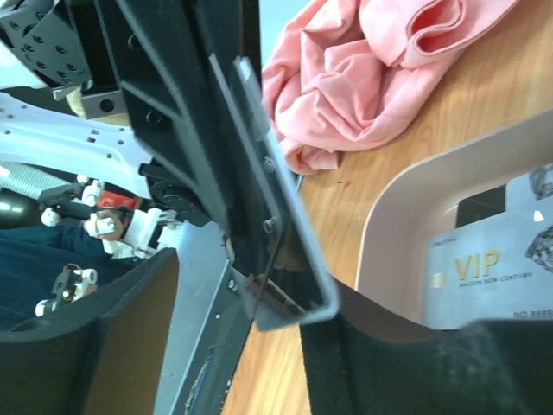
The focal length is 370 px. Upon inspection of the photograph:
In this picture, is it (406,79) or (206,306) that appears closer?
(406,79)

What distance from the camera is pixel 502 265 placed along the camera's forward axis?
6.81 inches

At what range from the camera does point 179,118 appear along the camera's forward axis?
11.8 cm

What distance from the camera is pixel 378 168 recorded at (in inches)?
12.28

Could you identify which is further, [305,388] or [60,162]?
[60,162]

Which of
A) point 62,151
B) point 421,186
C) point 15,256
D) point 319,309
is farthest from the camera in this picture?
point 15,256

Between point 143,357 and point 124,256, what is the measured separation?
115.1cm

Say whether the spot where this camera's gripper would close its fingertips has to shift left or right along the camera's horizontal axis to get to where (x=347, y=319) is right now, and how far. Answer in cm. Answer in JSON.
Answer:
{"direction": "right", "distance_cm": 3.2}

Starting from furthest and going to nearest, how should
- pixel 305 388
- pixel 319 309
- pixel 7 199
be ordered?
pixel 7 199 → pixel 305 388 → pixel 319 309

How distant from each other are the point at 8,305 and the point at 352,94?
1018 mm

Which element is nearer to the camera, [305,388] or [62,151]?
[305,388]

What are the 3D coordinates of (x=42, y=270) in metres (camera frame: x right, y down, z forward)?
(-0.668, 0.179, 1.009)

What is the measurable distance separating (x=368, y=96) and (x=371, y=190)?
85 millimetres

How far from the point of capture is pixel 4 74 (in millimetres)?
263

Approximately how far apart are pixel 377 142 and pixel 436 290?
140mm

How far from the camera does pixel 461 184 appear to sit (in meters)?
0.209

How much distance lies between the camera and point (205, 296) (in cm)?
53.4

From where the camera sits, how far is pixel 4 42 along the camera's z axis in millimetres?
231

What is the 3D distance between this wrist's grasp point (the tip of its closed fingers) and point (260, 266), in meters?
0.051

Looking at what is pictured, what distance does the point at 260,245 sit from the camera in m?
0.097

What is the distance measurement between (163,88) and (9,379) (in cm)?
10.5

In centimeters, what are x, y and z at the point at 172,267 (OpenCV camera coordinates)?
(-4.1, 2.3, 14.2)

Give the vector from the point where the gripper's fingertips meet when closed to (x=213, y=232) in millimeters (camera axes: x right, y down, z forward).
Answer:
(-89, 23, 476)

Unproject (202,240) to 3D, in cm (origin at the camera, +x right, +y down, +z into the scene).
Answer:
(-13.5, 6.0, 66.8)

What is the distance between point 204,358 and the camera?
443 mm

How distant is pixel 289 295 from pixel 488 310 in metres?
0.126

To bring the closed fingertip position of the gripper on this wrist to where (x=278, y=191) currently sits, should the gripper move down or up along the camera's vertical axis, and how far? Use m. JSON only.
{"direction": "up", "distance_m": 0.022}
